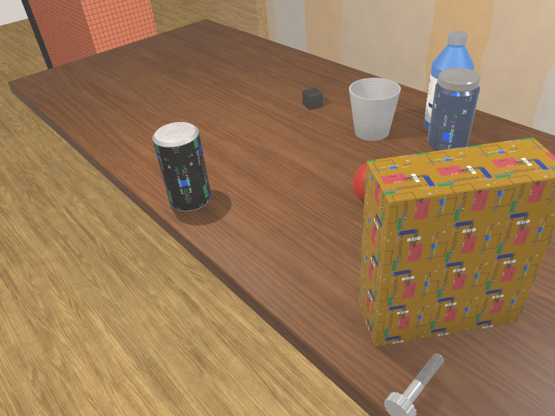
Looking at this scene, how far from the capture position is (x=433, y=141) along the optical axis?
79.3cm

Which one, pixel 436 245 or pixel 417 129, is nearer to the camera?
pixel 436 245

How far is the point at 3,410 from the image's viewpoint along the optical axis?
1278 millimetres

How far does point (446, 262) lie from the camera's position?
44.4 cm

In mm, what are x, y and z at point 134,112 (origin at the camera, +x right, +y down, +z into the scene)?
(-301, -201, 995)

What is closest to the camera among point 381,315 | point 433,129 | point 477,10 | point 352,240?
point 381,315

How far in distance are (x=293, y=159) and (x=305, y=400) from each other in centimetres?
73.1

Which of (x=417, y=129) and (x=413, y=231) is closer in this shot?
(x=413, y=231)

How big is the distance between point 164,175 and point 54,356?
1.003 metres

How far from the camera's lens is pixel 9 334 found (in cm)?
147.8

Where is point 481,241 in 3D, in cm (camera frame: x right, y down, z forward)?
(18.8, 3.1, 43.3)

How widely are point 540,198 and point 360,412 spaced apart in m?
0.957

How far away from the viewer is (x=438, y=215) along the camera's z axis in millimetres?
405

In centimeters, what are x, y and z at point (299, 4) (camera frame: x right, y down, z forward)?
(6.9, -64.3, 148.9)

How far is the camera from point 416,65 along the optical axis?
126.4 centimetres

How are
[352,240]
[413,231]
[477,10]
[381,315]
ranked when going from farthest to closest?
[477,10] > [352,240] > [381,315] > [413,231]

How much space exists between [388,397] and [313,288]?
0.172m

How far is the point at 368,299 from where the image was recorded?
513 millimetres

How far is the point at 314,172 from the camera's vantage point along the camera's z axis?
778 millimetres

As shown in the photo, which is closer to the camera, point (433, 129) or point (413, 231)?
point (413, 231)

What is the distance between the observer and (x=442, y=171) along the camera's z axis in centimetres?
41.6

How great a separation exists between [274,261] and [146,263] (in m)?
1.162

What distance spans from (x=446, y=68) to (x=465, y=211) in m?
0.451
